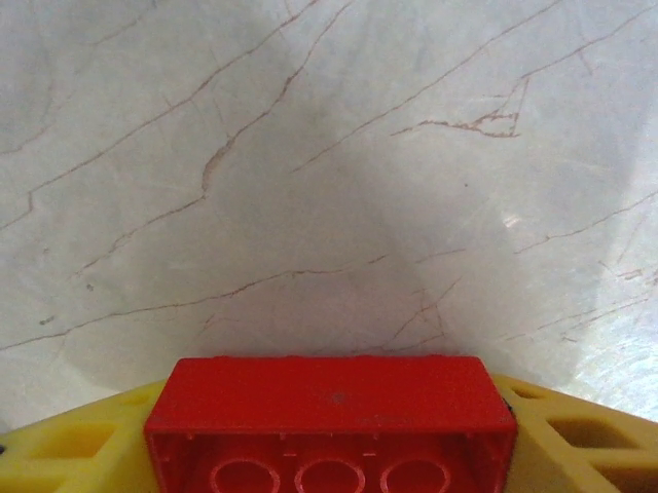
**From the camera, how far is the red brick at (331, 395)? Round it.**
7cm

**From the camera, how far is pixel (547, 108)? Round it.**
7cm

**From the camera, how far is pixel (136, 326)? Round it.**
9cm

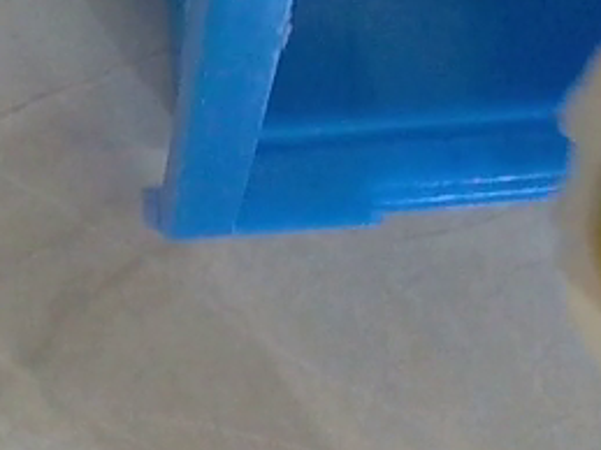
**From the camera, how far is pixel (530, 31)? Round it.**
24cm

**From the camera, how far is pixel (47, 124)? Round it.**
21cm

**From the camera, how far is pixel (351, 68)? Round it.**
23cm

